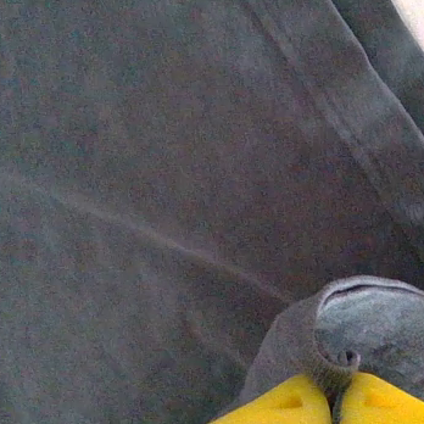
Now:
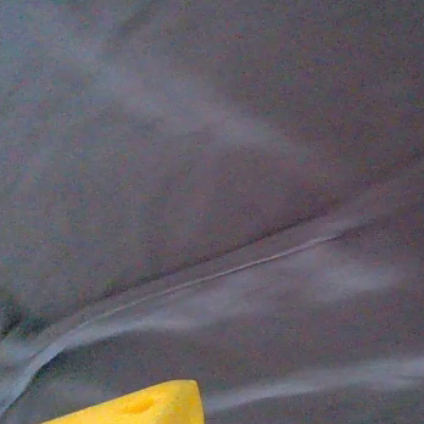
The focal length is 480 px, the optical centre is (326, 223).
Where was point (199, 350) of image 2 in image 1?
out of view
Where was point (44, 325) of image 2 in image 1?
out of view
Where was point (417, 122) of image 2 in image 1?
hidden
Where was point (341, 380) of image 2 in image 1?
out of view
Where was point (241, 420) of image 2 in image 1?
out of view
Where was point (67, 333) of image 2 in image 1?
out of view
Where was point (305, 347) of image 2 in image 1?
out of view
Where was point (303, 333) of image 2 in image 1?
out of view
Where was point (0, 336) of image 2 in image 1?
out of view
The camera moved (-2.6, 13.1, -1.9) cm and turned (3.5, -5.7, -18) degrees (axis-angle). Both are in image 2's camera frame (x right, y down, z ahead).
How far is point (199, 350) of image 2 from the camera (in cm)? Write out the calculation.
Same point in image 1: out of view, so can't triangulate
Depth by eye ≈ 28.6 cm
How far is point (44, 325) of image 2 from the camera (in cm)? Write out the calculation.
Same point in image 1: out of view, so can't triangulate
Depth by eye ≈ 37.6 cm
